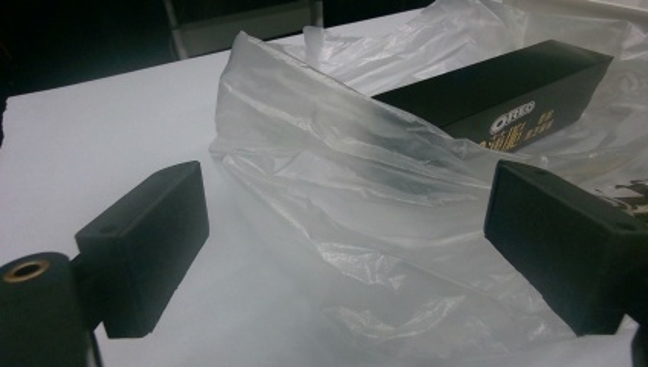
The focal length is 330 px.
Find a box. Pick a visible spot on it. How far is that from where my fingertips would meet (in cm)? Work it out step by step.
Where the fingertips would meet: at (353, 189), depth ≈ 11.2 cm
Box: at (500, 103), depth ≈ 19.7 cm
Ahead = object depth - fingertip depth = 19.7 - 11.2 = 8.5 cm
Right of the fingertips ≈ 9.6 cm
Down from the fingertips ≈ -5.0 cm
Total distance = √(ahead² + right² + down²) = √(8.5² + 9.6² + (-5.0)²) = 13.8 cm
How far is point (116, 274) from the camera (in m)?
0.065
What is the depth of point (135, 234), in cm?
6.7
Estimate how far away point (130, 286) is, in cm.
6.6
